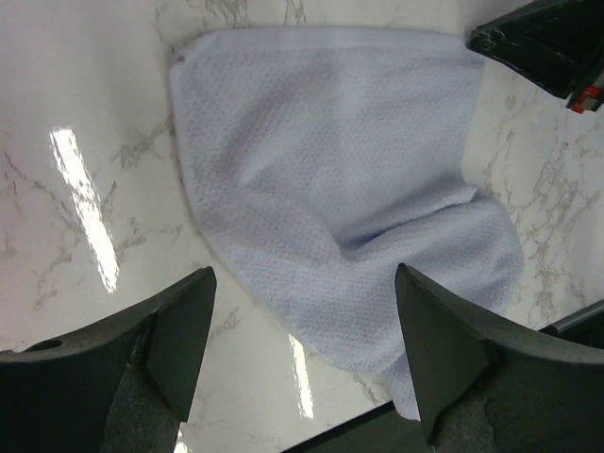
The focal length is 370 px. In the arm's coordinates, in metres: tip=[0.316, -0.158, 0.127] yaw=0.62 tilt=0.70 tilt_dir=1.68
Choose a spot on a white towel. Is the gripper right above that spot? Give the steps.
White towel: pixel (322, 134)
Spot straight below the gripper: (240, 210)
Offset right in the picture: about 0.060 m
Offset up in the picture: about 0.050 m
Picture right, in the arm's axes = (cos(yaw), sin(yaw)) = (cos(0.62), sin(0.62)) = (0.814, 0.581)
Picture up, in the arm's axes = (-sin(yaw), cos(yaw)) = (-0.581, 0.814)
Move = offset right * picture right + offset up * picture up = 0.060 * (0.814, 0.581) + 0.050 * (-0.581, 0.814) = (0.020, 0.076) m
Target = tip + move = (0.316, -0.158) + (0.020, 0.076) = (0.336, -0.082) m
Length of the move = sqrt(0.020^2 + 0.076^2) = 0.079 m
Lined up (within 0.02 m)? 0.079 >= 0.02, so no
